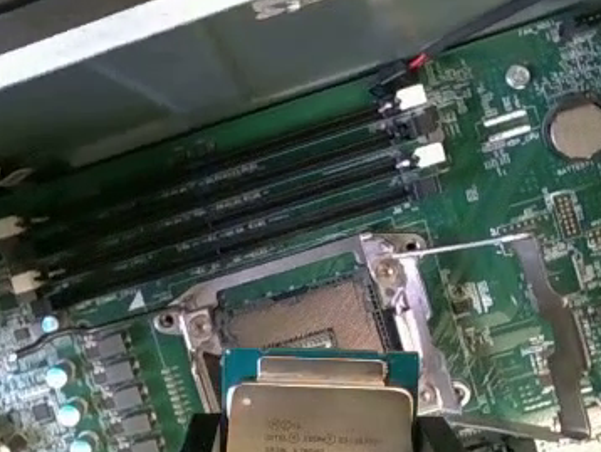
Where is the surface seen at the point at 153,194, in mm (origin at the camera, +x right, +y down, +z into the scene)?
(-55, -12, 244)

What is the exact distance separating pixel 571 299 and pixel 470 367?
0.142 feet

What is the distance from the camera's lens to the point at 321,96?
24.1 cm

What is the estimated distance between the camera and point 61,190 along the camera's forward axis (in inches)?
9.71

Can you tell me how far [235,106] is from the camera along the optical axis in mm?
232

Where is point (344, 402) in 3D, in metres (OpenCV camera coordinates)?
(0.009, 0.037, 0.139)

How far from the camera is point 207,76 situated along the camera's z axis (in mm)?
178

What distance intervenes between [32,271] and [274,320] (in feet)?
0.290

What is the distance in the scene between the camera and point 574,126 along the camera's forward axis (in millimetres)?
235

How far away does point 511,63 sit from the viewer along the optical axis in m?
0.240

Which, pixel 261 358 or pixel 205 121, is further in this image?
pixel 205 121

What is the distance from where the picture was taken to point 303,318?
0.238 m

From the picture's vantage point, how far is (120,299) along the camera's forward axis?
247mm

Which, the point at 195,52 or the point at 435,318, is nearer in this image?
the point at 195,52

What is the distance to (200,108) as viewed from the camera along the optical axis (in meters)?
0.217

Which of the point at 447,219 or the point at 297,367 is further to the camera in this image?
the point at 447,219

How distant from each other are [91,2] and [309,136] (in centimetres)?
15.1

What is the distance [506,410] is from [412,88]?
0.122m

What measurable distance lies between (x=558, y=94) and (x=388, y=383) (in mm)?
145

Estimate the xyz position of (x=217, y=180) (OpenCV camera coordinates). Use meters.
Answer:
(-0.031, -0.017, 0.243)

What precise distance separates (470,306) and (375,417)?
11.5 cm
